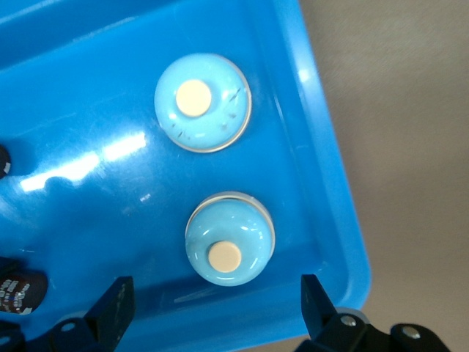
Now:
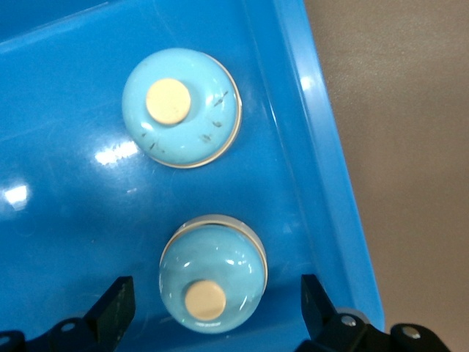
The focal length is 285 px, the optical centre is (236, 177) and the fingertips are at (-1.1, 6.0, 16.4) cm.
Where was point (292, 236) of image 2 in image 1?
[295, 213]
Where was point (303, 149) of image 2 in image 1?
[303, 136]
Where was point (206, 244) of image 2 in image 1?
[223, 214]
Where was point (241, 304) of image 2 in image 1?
[253, 262]
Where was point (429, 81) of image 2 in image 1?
[411, 75]
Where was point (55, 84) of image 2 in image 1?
[95, 82]
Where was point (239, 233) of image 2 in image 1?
[251, 206]
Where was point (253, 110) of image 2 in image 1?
[261, 102]
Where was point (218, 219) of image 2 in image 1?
[233, 194]
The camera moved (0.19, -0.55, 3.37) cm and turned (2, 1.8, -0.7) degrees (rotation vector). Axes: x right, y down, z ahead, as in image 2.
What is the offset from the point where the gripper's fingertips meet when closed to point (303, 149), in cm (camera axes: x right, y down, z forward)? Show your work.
In image 1: (303, 136)
Lens distortion: small, but there's too little parallax to triangulate reliably
Depth by eye ≈ 15.1 cm
Right of the camera = (x - centre x) × depth / focal length = (303 - 236) × 15.1 / 285 = 3.5 cm
Down from the camera = (y - centre y) × depth / focal length = (149 - 177) × 15.1 / 285 = -1.5 cm
From the fingertips = (right, down, depth) - fingertips = (3.5, -1.5, 15.1) - (-1.1, 6.0, 16.4) = (4.6, -7.5, -1.3) cm
Would the fingertips close on that exact spot? no
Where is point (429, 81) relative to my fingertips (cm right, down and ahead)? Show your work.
In image 1: (411, 75)
Lens distortion: small
Corrected for the turn = (411, 75) rotated by (-2, -1.8, 0.7) degrees = (398, 90)
Parallax in x = 398 - 429 = -31 px
Pixels from centre = 398 - 236 = 162 px
Depth = (focal length × move right - pixels from centre × move ahead) / parallax = (285 × 0.19 - 162 × 3.37) / (-31) = (54.15 - 545.94) / (-31) = -491.79 / (-31) = 15.9 cm
Right of the camera = (x - centre x) × depth / focal length = (429 - 236) × 15.9 / 285 = 10.8 cm
Down from the camera = (y - centre y) × depth / focal length = (81 - 177) × 15.9 / 285 = -5.4 cm
From the fingertips = (right, down, depth) - fingertips = (10.8, -5.4, 15.9) - (-1.1, 6.0, 16.4) = (11.9, -11.4, -0.5) cm
Would the fingertips close on that exact spot? no
